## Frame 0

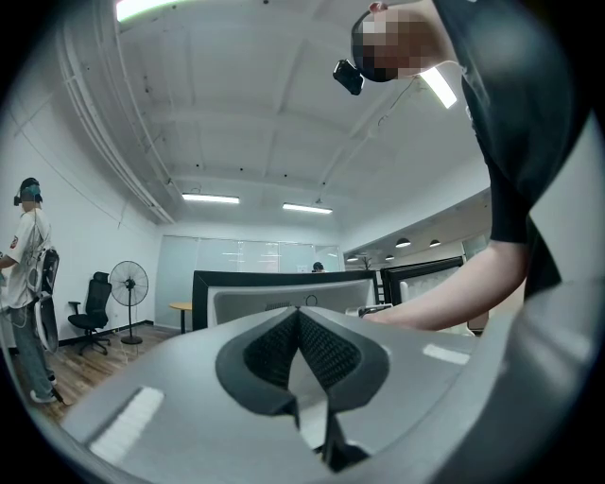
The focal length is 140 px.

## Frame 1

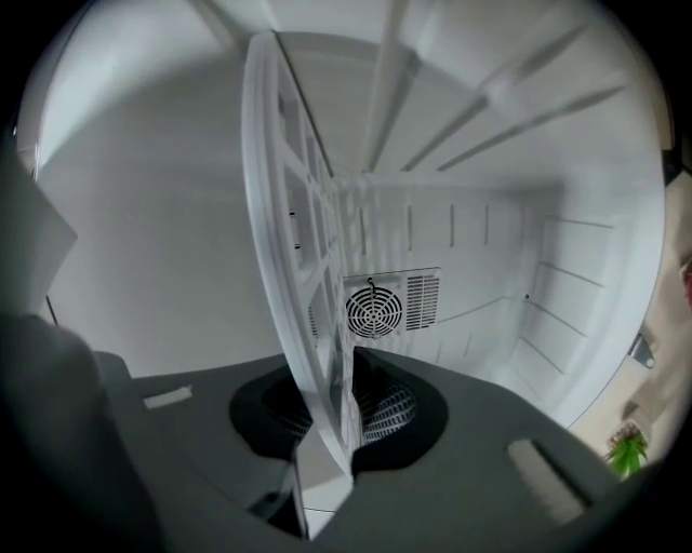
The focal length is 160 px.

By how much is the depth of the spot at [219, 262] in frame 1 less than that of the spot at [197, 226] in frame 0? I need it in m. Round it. 3.5 m
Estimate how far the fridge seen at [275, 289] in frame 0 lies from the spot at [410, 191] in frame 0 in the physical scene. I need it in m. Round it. ~4.1 m
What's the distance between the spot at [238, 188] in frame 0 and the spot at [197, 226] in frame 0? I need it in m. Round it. ~1.7 m
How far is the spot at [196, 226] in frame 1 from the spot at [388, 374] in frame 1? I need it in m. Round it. ~0.3 m
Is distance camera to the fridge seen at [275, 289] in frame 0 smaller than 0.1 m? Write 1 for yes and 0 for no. 0
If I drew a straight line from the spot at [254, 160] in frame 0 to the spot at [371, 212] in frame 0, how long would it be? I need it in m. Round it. ~3.6 m
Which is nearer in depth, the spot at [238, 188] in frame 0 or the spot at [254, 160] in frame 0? the spot at [254, 160] in frame 0
